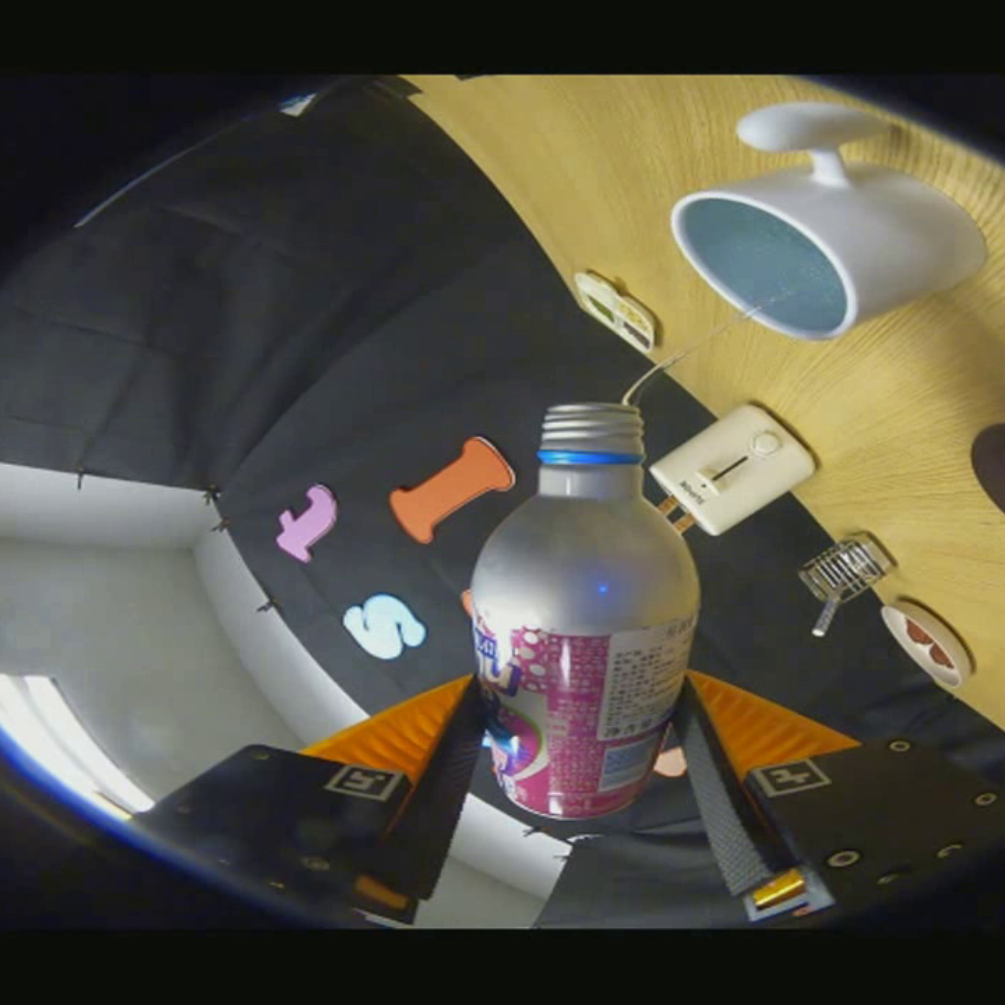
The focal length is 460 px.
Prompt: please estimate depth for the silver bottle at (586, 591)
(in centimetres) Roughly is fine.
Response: 10 cm.

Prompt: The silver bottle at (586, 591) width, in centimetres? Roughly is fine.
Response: 6 cm.

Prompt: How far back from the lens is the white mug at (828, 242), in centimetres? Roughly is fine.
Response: 7 cm.

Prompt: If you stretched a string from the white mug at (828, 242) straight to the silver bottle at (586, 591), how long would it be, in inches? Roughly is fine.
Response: 4 in.

